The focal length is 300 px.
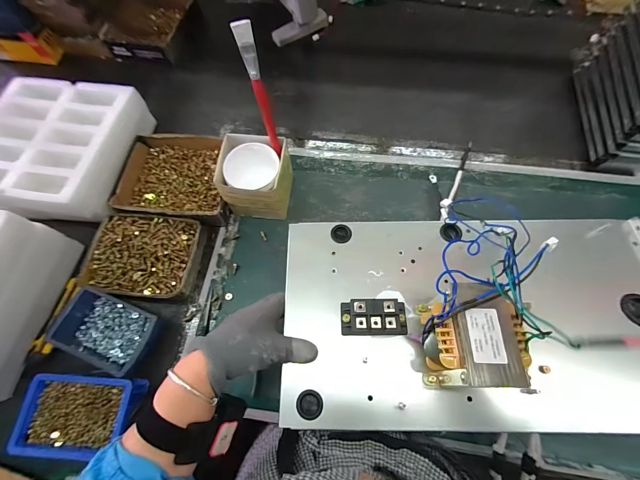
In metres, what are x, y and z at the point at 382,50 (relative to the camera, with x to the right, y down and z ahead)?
(0.153, -0.465, 0.729)

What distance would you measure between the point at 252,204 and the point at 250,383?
0.938 feet

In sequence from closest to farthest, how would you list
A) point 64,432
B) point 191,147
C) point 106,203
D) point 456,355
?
point 456,355
point 64,432
point 106,203
point 191,147

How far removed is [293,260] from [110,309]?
343 mm

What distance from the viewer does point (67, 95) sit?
1.872ft

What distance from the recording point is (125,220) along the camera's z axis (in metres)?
0.534

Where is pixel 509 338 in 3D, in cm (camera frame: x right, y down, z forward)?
(17.7, 9.2, 27.6)

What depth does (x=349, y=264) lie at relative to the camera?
1.328 feet

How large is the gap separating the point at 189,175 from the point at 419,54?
0.603 m

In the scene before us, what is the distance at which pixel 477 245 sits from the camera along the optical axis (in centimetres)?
35.2

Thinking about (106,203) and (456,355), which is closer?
(456,355)

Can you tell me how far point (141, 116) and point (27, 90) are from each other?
0.806 feet

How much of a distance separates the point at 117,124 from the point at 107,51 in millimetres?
402

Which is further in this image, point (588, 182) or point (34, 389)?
point (588, 182)

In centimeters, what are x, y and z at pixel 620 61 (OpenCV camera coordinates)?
(54.7, -32.6, 54.0)

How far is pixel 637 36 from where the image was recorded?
0.511 metres

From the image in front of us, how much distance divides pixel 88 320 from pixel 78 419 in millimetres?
145

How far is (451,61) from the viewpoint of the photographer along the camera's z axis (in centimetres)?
68.6

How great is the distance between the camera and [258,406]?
1.488 ft

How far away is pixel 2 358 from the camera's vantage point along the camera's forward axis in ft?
1.438

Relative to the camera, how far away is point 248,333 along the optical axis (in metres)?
0.324

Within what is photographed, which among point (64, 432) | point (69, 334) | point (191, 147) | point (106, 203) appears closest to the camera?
point (64, 432)
